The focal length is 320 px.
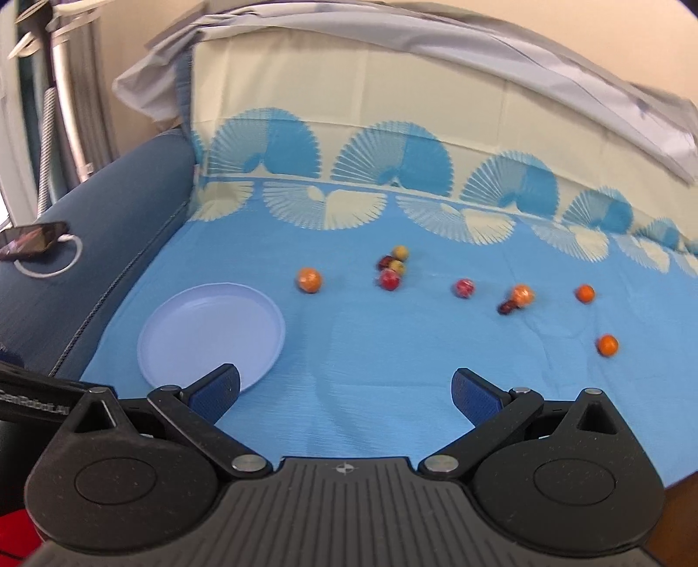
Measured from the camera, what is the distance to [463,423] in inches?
13.37

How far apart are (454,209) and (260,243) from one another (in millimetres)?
437

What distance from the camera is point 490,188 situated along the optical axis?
2.304 ft

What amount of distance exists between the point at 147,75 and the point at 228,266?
0.56 m

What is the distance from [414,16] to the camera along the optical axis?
515mm

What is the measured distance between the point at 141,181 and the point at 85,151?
44.5 centimetres

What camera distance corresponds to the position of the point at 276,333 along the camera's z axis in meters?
0.41

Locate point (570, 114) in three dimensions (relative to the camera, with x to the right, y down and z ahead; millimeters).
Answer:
(552, -439, 571)

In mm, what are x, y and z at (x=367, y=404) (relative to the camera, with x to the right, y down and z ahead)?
(24, 128, 358)

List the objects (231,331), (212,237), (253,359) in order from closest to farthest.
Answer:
(253,359)
(231,331)
(212,237)

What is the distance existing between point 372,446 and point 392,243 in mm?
388

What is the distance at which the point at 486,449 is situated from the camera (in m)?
0.06

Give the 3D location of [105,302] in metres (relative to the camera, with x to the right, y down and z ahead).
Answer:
(-0.372, 0.014, 0.401)

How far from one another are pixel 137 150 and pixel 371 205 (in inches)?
21.80

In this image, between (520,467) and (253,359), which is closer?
(520,467)

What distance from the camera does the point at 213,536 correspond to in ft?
0.12

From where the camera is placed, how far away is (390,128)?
64.9cm

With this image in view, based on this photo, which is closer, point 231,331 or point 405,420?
point 405,420

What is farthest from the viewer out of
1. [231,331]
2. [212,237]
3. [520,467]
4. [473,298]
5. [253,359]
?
[212,237]

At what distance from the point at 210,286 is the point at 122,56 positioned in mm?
961

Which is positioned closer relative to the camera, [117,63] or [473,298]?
[473,298]

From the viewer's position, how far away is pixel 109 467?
0.04 meters

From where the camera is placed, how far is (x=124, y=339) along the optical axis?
38.2 cm
